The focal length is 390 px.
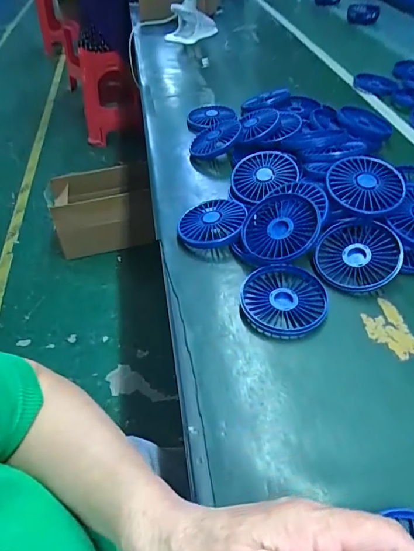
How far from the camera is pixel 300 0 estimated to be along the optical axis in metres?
1.454

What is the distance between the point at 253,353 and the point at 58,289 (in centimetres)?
118.1

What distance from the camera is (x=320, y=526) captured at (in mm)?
169

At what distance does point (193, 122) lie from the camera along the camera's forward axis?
0.672 metres

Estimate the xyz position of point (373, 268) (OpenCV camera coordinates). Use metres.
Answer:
(0.178, -0.008, 0.417)

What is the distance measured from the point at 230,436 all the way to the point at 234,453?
13mm

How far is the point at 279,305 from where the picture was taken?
0.401m

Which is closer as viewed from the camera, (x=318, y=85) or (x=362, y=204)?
(x=362, y=204)

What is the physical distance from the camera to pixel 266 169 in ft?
1.686

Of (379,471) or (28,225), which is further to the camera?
(28,225)

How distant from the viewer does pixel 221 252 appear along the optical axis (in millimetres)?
457

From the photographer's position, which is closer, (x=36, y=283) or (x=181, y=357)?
(x=181, y=357)

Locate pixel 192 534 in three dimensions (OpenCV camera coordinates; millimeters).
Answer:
(-7, 119, 179)

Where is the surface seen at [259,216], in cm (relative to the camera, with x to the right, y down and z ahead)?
(6.2, -6.9, 45.9)

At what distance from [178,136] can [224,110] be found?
0.104m

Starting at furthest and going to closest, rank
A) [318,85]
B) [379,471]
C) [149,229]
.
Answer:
[149,229] → [318,85] → [379,471]

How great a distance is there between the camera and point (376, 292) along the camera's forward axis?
1.341 ft

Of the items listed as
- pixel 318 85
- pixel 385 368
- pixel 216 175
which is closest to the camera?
pixel 385 368

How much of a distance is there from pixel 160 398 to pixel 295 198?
0.837 metres

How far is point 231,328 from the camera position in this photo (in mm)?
387

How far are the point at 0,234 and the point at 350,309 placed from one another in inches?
55.73

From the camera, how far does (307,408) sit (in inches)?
12.85

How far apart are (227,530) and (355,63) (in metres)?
1.321
